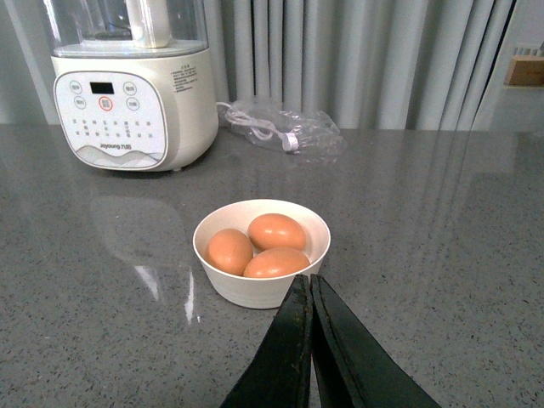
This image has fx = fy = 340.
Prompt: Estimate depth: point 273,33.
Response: 0.618 m.

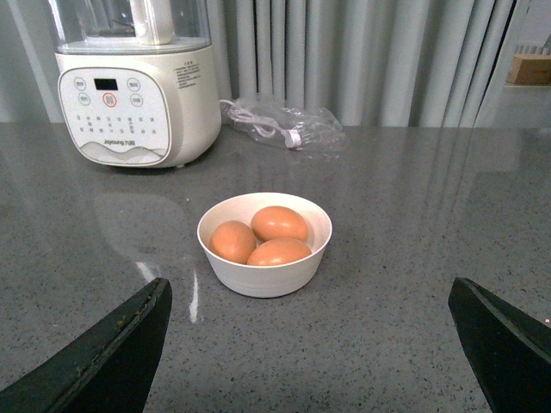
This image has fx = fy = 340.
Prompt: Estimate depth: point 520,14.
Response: 0.588 m.

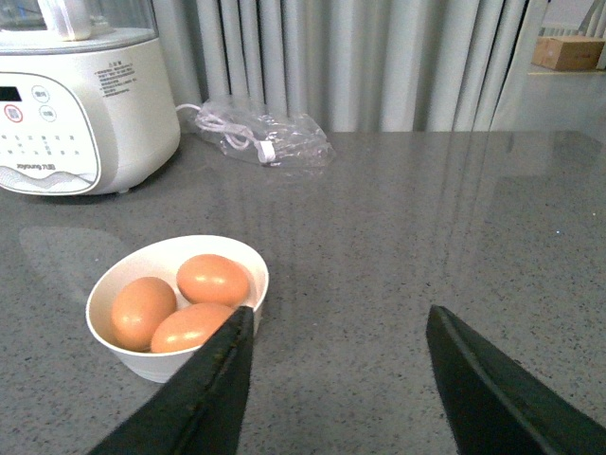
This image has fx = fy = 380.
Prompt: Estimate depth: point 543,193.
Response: 0.455 m.

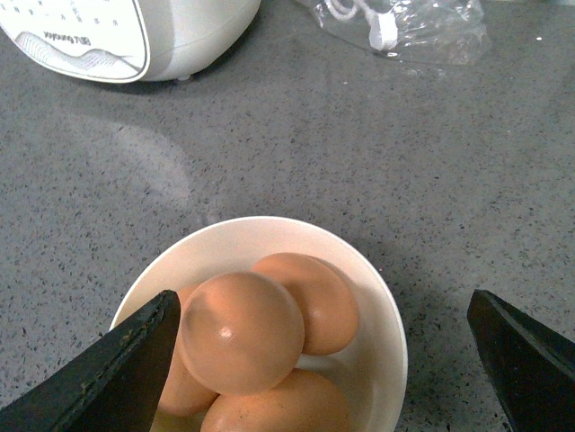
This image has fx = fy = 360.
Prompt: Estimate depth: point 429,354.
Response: 0.176 m.

